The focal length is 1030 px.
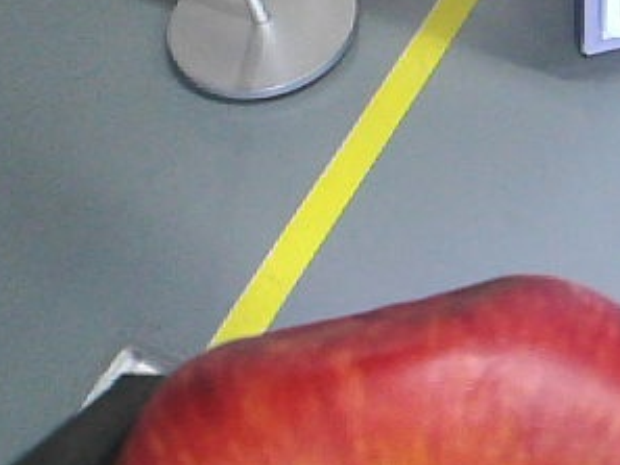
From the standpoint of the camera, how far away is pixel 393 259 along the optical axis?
1.28 m

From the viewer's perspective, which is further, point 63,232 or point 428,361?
point 63,232

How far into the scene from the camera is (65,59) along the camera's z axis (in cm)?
159.2

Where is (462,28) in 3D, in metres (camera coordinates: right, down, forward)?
(0.216, -0.294, 1.451)

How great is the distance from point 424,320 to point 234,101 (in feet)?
4.57

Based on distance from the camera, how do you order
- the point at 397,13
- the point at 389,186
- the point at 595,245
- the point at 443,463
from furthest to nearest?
the point at 397,13
the point at 389,186
the point at 595,245
the point at 443,463

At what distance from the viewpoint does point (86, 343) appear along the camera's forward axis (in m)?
1.32

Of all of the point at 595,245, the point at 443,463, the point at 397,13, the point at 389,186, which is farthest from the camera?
the point at 397,13

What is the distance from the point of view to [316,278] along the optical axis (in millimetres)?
1292

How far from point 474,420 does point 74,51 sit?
1.58 metres

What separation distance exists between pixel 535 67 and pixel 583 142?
145mm

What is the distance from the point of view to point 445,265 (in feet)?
4.12

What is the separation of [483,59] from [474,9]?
0.10m

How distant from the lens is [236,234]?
53.20 inches

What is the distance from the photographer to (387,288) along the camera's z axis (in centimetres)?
126.2

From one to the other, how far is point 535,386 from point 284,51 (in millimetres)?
1397

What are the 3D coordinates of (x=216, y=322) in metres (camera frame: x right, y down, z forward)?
(-0.113, 0.109, 1.291)

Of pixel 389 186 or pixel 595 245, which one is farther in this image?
pixel 389 186

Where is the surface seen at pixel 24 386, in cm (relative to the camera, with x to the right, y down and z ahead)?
(-33.8, 18.4, 130.8)

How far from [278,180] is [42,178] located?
0.33 m

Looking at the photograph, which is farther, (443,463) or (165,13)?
(165,13)

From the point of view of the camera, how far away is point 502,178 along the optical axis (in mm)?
1303

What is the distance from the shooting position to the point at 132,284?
1.35m
